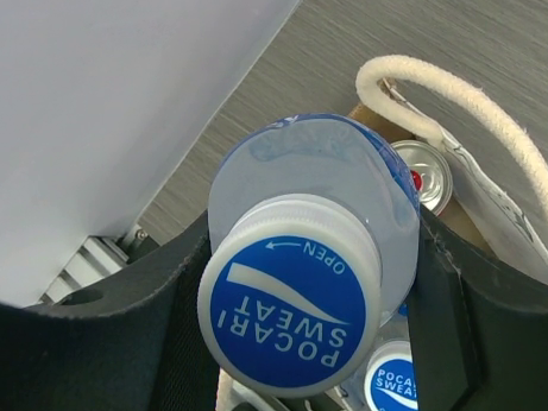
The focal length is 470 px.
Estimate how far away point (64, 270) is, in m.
0.46
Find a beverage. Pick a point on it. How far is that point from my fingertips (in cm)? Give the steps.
Where the fingertips would meet: pixel (323, 212), depth ≈ 14.9 cm
Beverage: pixel (315, 208), depth ≈ 8.9 cm
Forward = object depth - fingertip depth = 8.9 - 14.9 = -6.0 cm
Right of the fingertips ≈ 0.0 cm
Down from the fingertips ≈ -0.8 cm
Total distance = √(forward² + right² + down²) = √((-6.0)² + 0.0² + (-0.8)²) = 6.1 cm
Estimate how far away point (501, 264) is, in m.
0.10
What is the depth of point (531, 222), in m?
0.39
